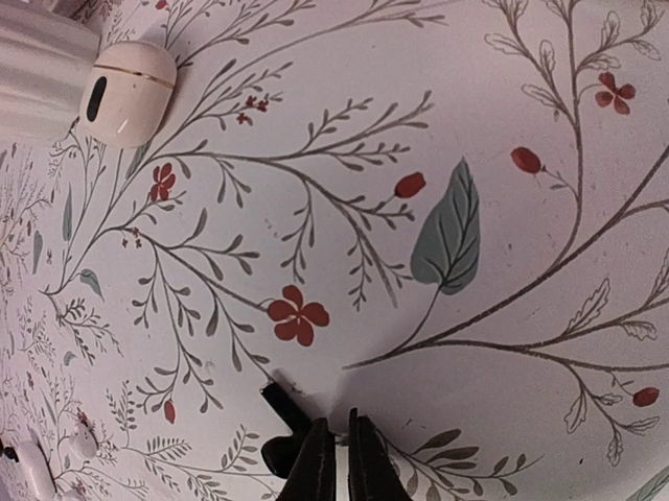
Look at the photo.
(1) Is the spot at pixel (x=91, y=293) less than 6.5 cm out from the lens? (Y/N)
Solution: N
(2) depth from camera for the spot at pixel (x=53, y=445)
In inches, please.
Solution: In camera coordinates, the spot at pixel (x=53, y=445) has a depth of 7.7 in.
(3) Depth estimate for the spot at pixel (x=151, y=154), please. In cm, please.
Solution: In this image, the depth of the spot at pixel (x=151, y=154) is roughly 12.9 cm.
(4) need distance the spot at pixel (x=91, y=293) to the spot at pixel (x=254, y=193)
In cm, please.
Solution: The direct distance between the spot at pixel (x=91, y=293) and the spot at pixel (x=254, y=193) works out to 11.3 cm.
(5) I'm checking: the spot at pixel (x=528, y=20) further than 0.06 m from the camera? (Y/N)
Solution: Y
